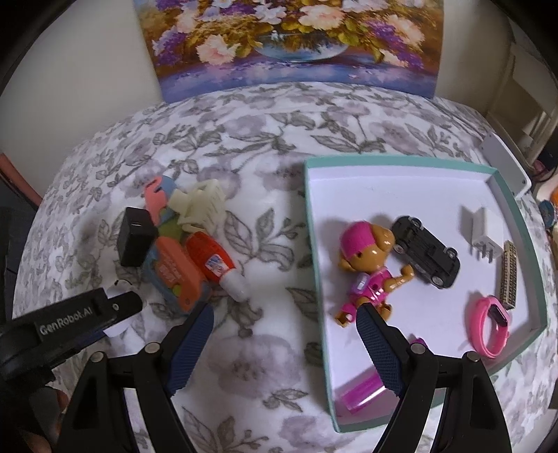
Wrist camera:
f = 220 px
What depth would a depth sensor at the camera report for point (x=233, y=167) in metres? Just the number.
0.236
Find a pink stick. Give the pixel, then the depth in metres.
(x=358, y=390), 0.129 m
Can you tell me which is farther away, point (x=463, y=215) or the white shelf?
not found
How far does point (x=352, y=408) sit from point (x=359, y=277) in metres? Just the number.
0.103
